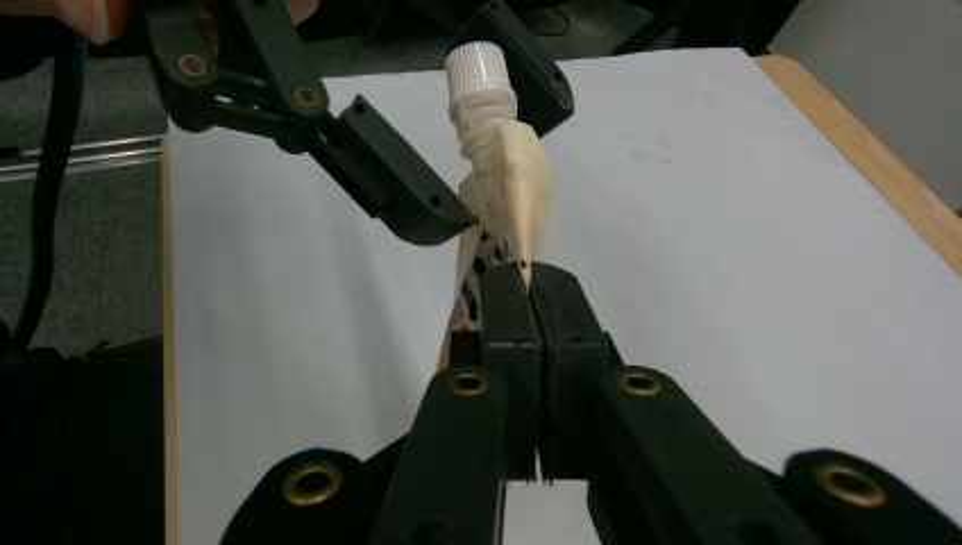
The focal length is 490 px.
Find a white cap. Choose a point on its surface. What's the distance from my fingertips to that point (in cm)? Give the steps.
Where the fingertips would meet: pixel (518, 301), depth: about 11.2 cm
White cap: pixel (475, 66), depth: about 12.2 cm
Forward = object depth - fingertip depth = 12.2 - 11.2 = 1.0 cm
Right of the fingertips: about -1.0 cm
Down from the fingertips: about -5.7 cm
Total distance = sqrt(forward^2 + right^2 + down^2) = sqrt(1.0^2 + (-1.0)^2 + (-5.7)^2) = 5.9 cm
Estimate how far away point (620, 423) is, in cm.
6.3
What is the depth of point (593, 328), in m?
0.08
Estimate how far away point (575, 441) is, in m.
0.08
